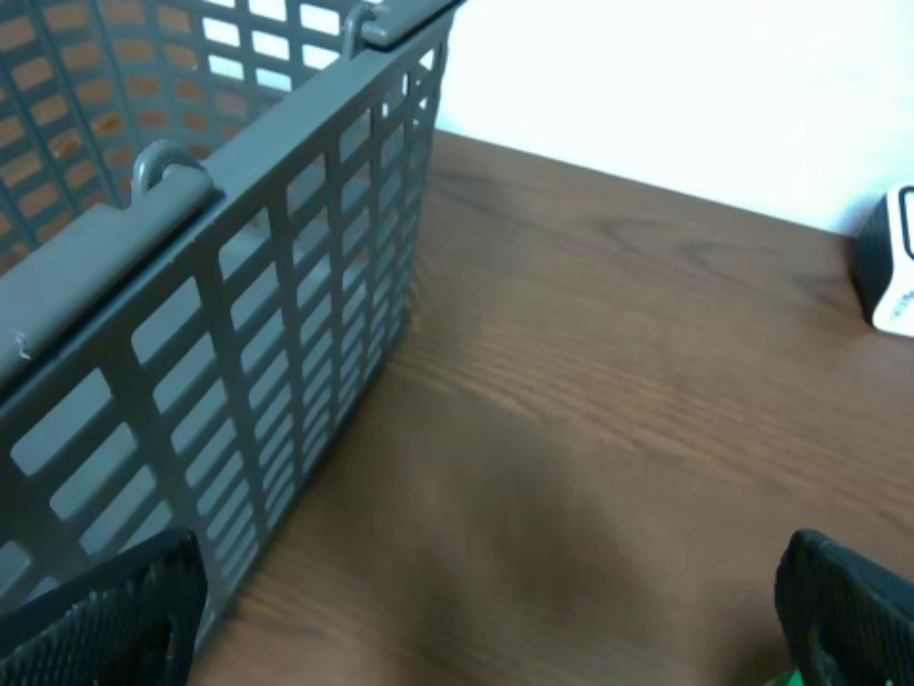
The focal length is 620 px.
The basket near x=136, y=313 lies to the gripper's left.
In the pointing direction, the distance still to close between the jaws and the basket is 49 mm.
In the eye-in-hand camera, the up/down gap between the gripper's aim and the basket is 21 mm up.
